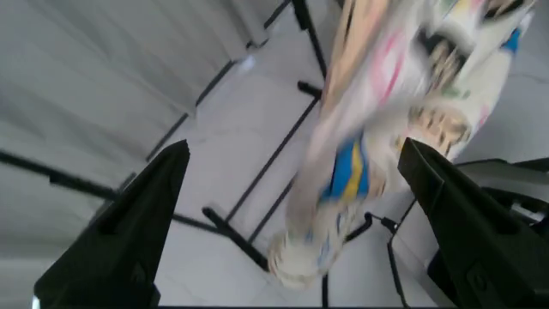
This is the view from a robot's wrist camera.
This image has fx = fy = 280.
The point at (299, 88) has a depth from the camera of 129.1 centimeters.
The point at (208, 209) is at a depth of 119.4 centimeters.
Straight-line distance, the point at (15, 256) to the point at (208, 209): 78.8 centimeters.
The point at (34, 190) appears at a camera distance of 116.3 centimeters.
By my estimate, the point at (244, 162) is 125.0 centimeters from the camera.
The point at (34, 190) and the point at (299, 88) are 122.3 centimeters apart.
The camera sees the point at (108, 171) at a depth of 133.5 centimeters.
